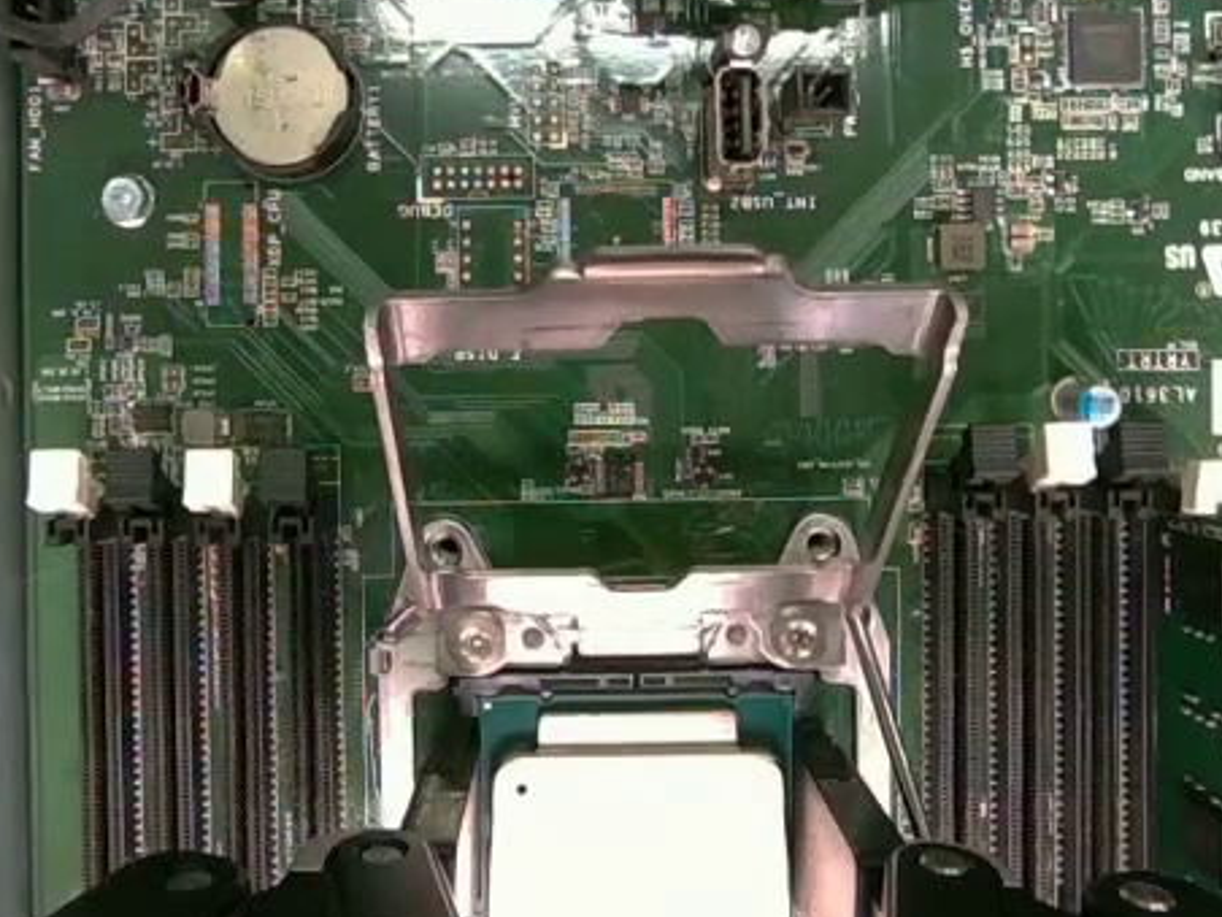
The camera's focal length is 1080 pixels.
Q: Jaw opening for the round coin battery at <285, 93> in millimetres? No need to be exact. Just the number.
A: 23
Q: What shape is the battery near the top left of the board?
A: The battery is round, like a coin.
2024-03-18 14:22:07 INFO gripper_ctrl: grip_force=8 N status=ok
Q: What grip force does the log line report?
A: The log line reports a grip force of 8 N.
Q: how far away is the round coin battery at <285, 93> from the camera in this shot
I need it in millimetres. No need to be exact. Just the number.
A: 153
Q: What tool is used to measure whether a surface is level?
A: A spirit level
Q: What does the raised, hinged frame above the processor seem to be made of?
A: Shiny metal
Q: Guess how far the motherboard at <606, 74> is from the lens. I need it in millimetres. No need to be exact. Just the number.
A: 159
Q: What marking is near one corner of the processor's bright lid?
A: A small black dot
